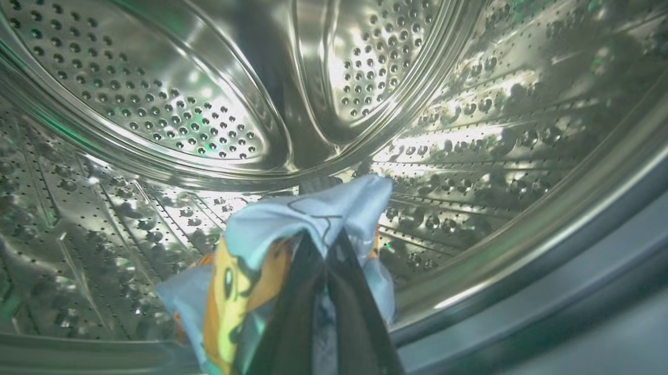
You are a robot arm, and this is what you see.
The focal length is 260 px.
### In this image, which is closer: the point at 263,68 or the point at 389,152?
The point at 263,68

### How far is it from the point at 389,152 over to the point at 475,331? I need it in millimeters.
267 millimetres

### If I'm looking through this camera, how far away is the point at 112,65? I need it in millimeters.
271 millimetres

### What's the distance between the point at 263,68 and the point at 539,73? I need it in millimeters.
272 millimetres

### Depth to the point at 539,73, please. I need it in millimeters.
225 millimetres

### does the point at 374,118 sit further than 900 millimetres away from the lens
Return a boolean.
False

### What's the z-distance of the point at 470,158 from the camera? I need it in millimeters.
258 millimetres

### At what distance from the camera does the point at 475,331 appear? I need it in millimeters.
101 millimetres

